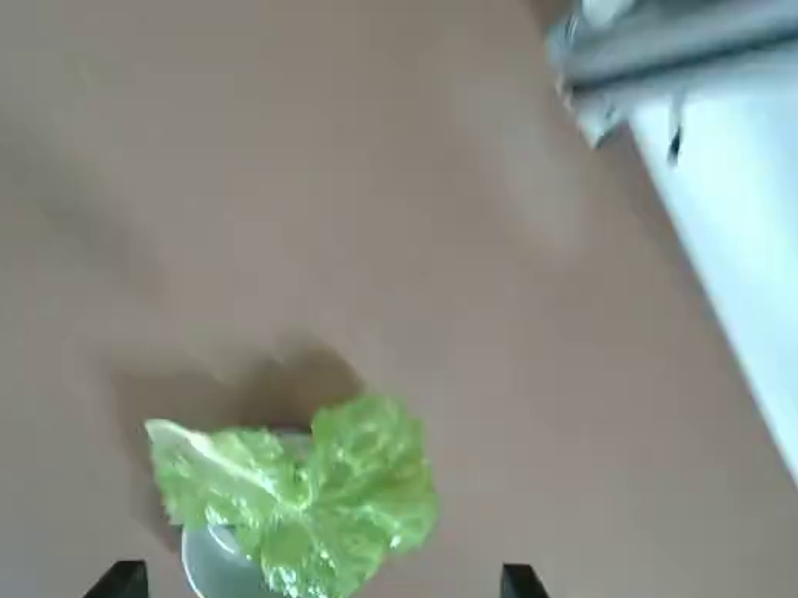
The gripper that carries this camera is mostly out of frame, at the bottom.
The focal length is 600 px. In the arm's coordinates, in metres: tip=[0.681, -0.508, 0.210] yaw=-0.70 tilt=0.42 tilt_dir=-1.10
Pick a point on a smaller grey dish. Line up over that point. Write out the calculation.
Smaller grey dish: pixel (239, 583)
Spot straight below the gripper: (212, 371)
Offset right in the picture ≈ 0.004 m
Offset up in the picture ≈ -0.129 m
Picture right, in the arm's axes = (cos(yaw), sin(yaw)) = (cos(-0.70), sin(-0.70)) = (0.765, -0.644)
Picture up, in the arm's axes = (-sin(yaw), cos(yaw)) = (0.644, 0.765)
Move = offset right * picture right + offset up * picture up = 0.004 * (0.765, -0.644) + (-0.129) * (0.644, 0.765) = (-0.080, -0.101) m
New position = tip + move = (0.681, -0.508) + (-0.080, -0.101) = (0.601, -0.609) m
Distance to move = sqrt((-0.080)^2 + (-0.101)^2) = 0.129 m
Lined up already (within 0.02 m)? 0.129 >= 0.02, so no
